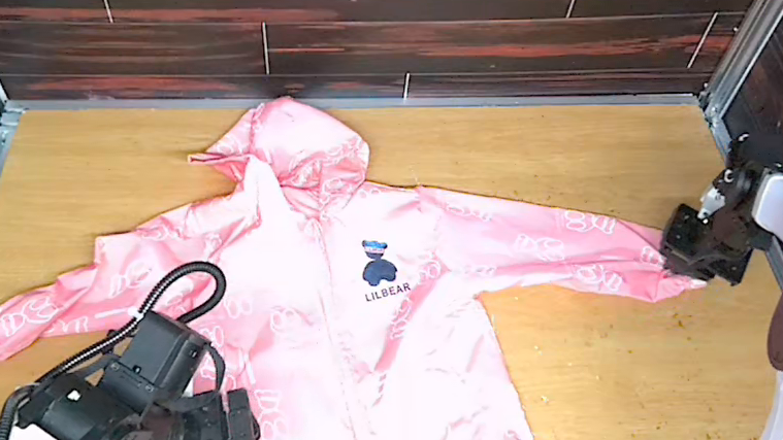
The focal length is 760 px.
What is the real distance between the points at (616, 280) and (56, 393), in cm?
72.7
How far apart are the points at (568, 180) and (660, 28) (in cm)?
26.9
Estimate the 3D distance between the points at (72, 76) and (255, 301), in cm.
50.6
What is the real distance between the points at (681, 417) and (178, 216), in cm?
69.0
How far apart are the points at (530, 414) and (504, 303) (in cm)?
15.3
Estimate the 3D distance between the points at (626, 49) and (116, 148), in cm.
81.3
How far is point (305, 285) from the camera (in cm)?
99.1
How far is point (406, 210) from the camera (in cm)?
105.8
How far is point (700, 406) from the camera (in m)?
0.914
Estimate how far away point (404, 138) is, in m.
1.178
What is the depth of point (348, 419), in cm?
88.9
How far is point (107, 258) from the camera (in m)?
1.011
